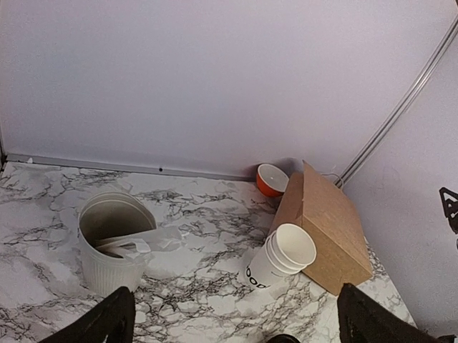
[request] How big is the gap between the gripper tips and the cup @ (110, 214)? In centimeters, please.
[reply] That's about 29.1cm.
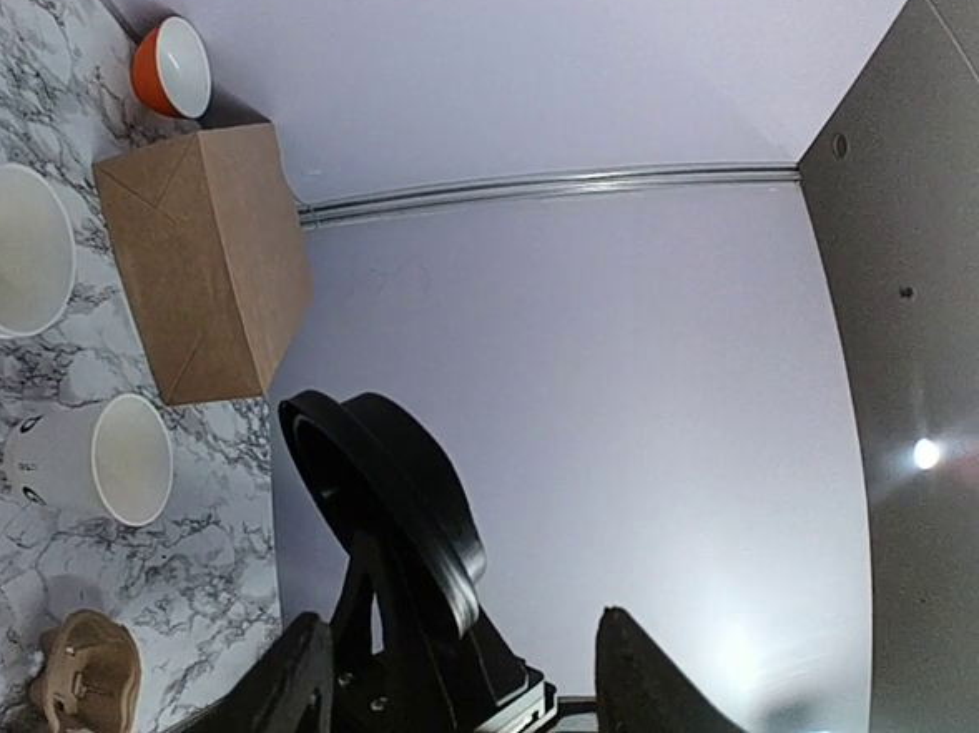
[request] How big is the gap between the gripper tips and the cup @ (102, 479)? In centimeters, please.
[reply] That's about 32.1cm.
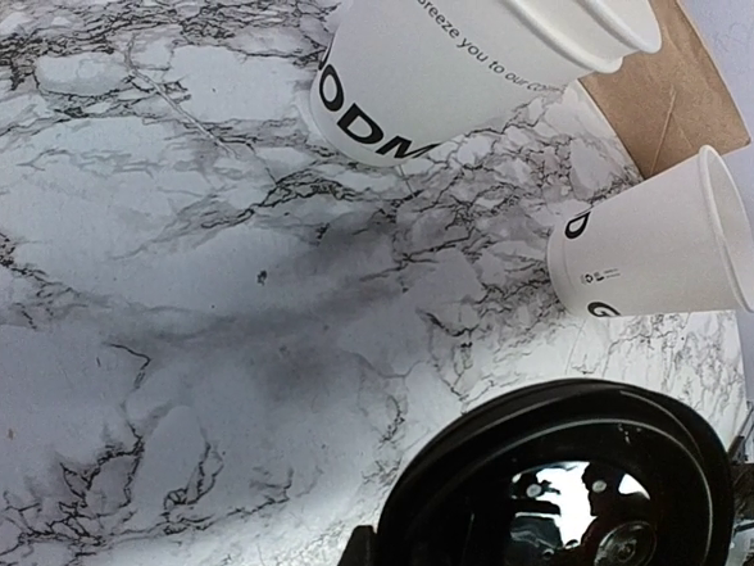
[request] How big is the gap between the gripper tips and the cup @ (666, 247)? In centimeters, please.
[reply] That's about 17.4cm.
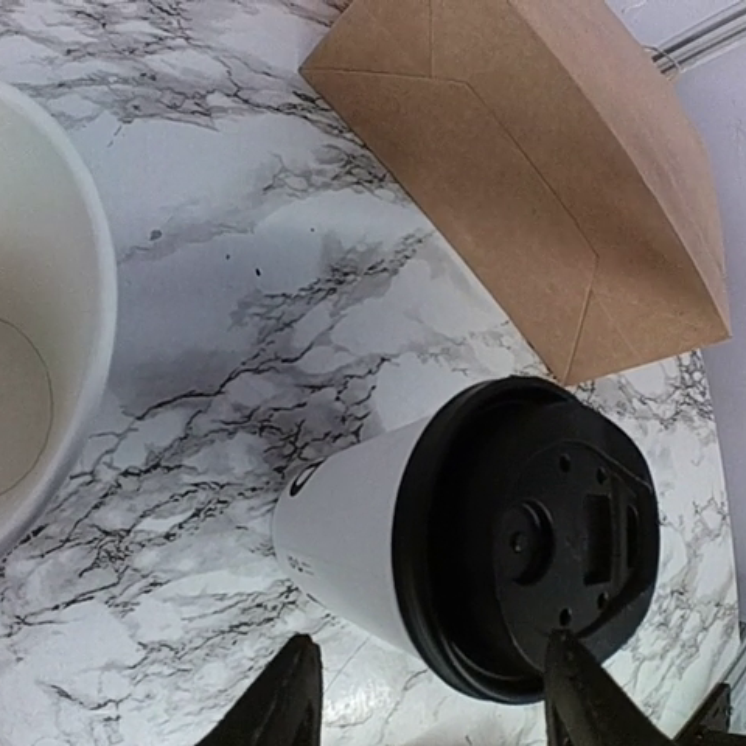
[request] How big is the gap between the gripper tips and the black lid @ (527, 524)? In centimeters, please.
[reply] That's about 3.8cm.
